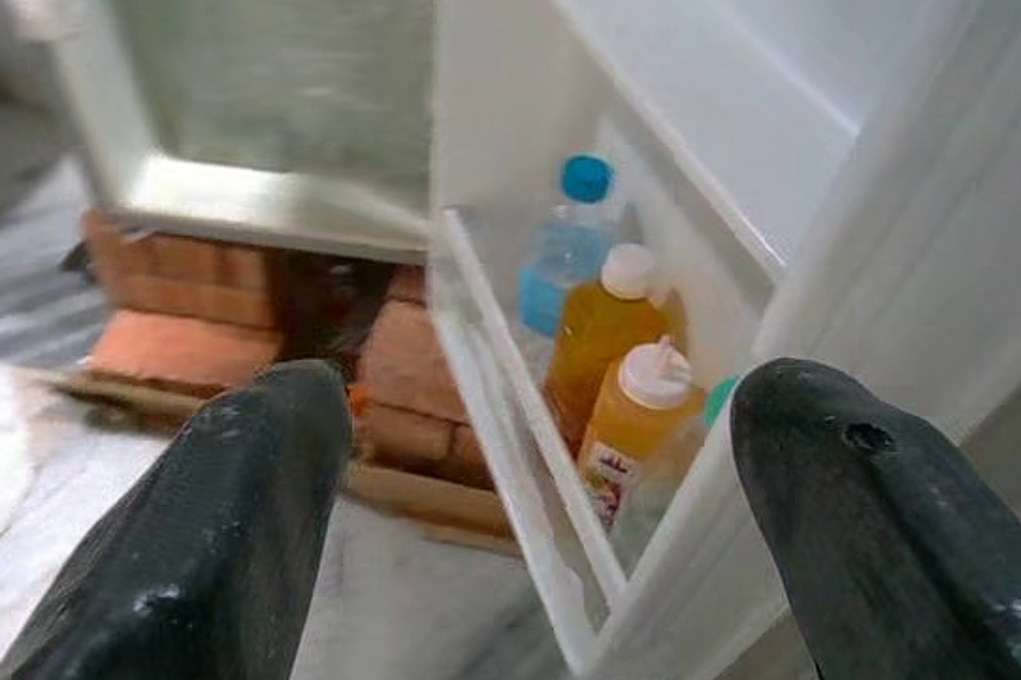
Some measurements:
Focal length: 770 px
What's the depth to the white cap located at x=630, y=266? Answer: 16.6 inches
Find the distance between the blue cap located at x=588, y=176 and the camera. Answer: 17.0 inches
Looking at the white cap located at x=630, y=266, how wide is it? Answer: 1.1 inches
